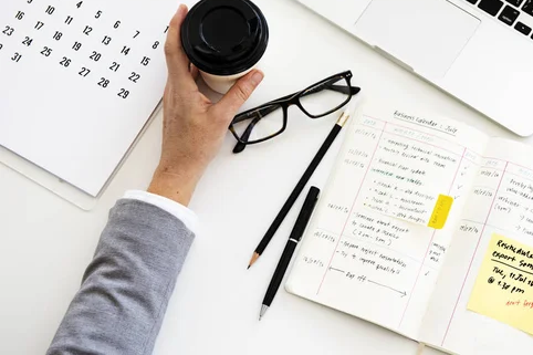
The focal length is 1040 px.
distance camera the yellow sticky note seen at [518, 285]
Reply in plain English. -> 990 mm.
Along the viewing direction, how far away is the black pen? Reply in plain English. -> About 1012 mm.
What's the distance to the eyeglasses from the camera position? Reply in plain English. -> Depth: 1054 mm.
